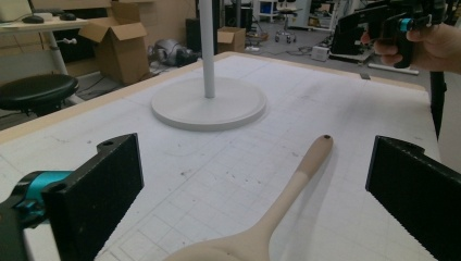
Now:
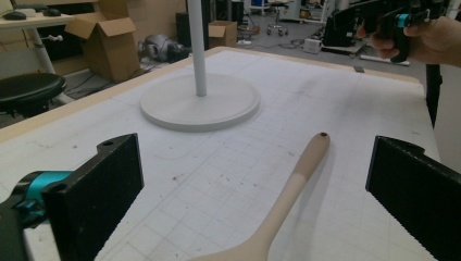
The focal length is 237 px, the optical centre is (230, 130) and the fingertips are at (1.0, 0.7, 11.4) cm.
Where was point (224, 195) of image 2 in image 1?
[229, 190]
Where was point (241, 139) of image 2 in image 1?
[247, 139]
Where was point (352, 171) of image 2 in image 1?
[354, 172]
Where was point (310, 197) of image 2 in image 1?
[312, 195]
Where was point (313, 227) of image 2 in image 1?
[314, 223]
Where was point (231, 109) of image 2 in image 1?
[238, 111]
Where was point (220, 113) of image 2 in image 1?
[227, 114]
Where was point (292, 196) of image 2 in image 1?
[294, 193]
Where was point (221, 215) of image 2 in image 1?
[226, 209]
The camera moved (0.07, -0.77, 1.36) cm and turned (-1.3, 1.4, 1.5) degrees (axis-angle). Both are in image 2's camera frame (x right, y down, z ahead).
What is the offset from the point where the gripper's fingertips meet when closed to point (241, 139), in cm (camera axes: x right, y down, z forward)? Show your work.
In image 1: (247, 139)
Lens distortion: small
Corrected for the turn = (247, 139) rotated by (1.3, -1.4, -1.5) degrees = (241, 133)
Disparity in y = 133 - 139 = -6 px, too small to triangulate
Depth ≈ 32.8 cm
Right of the camera = (x - centre x) · depth / focal length = (241 - 230) · 32.8 / 237 = 1.5 cm
Down from the camera = (y - centre y) · depth / focal length = (139 - 130) · 32.8 / 237 = 1.2 cm
Offset = (right, down, depth) - fingertips = (1.5, 1.2, 32.8) - (1.0, 0.7, 11.4) = (0.5, 0.5, 21.4) cm
Between the fingers? no
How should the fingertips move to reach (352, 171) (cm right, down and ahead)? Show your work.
In image 1: (354, 172)
Lens distortion: small
Corrected for the turn = (354, 172) rotated by (1.3, -1.4, -1.5) degrees = (347, 163)
Disparity in y = 163 - 171 = -8 px, too small to triangulate
Depth ≈ 27.6 cm
Right of the camera = (x - centre x) · depth / focal length = (352 - 230) · 27.6 / 237 = 14.2 cm
Down from the camera = (y - centre y) · depth / focal length = (171 - 130) · 27.6 / 237 = 4.8 cm
Offset = (right, down, depth) - fingertips = (14.2, 4.8, 27.6) - (1.0, 0.7, 11.4) = (13.2, 4.1, 16.2) cm
Between the fingers? no
